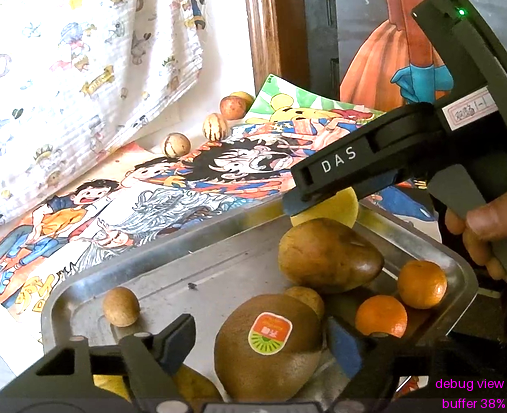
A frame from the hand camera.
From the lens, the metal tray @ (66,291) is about 202 mm away.
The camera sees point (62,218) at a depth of 364 mm.
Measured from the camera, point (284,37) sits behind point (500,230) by 599 mm.
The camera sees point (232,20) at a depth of 698 mm.
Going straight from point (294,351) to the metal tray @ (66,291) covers 189 mm.
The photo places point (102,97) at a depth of 426 mm.
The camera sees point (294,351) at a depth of 115 mm.
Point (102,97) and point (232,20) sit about 457 mm from each other.
